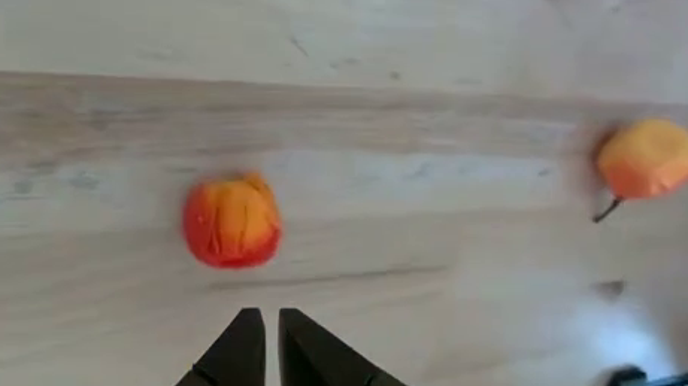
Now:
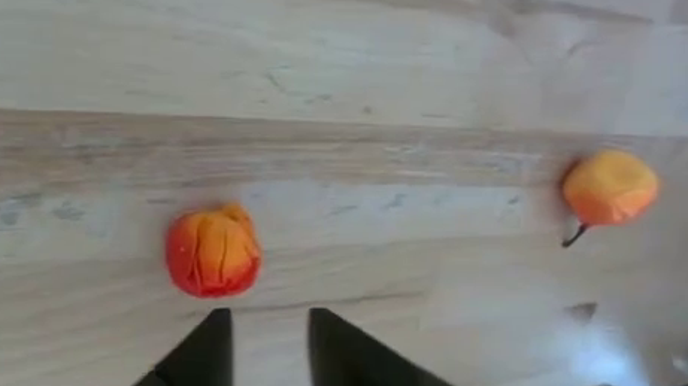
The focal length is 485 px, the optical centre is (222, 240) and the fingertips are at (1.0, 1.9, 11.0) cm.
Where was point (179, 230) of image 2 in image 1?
[198, 200]
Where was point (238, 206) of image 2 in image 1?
[258, 175]
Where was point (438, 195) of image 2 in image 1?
[465, 166]
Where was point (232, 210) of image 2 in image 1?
[252, 180]
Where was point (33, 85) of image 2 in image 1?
[46, 48]
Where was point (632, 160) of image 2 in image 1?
[674, 129]
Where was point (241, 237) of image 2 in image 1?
[261, 208]
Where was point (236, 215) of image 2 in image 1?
[257, 184]
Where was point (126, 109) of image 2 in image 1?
[143, 73]
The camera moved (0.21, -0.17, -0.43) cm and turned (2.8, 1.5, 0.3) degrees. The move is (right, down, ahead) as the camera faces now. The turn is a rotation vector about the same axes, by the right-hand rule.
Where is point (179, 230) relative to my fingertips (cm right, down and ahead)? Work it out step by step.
In image 1: (198, 200)
Lens distortion: small
Without the rotation = (198, 200) rotated by (-2.8, -1.5, -0.3) degrees = (185, 224)
Disparity in x = 185 − 179 = 6 px, too small to triangulate
Depth by eye ≈ 14.8 cm
Right of the camera = (x − centre x) × depth / focal length = (179 − 222) × 14.8 / 485 = -1.3 cm
Down from the camera = (y − centre y) × depth / focal length = (230 − 240) × 14.8 / 485 = -0.3 cm
Offset = (right, down, depth) − fingertips = (-1.3, -0.3, 14.8) − (1.0, 1.9, 11.0) = (-2.3, -2.2, 3.8) cm
Would closing now pinch that exact spot? no
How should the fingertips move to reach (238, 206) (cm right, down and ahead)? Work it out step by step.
In image 1: (258, 175)
Lens distortion: small
Without the rotation = (258, 175) rotated by (-2.8, -1.5, -0.3) degrees = (245, 199)
Disparity in x = 245 − 238 = 7 px, too small to triangulate
Depth by eye ≈ 15.8 cm
Right of the camera = (x − centre x) × depth / focal length = (238 − 222) × 15.8 / 485 = 0.5 cm
Down from the camera = (y − centre y) × depth / focal length = (206 − 240) × 15.8 / 485 = -1.1 cm
Offset = (right, down, depth) − fingertips = (0.5, -1.1, 15.8) − (1.0, 1.9, 11.0) = (-0.5, -3.0, 4.8) cm
Would closing now pinch that exact spot? no
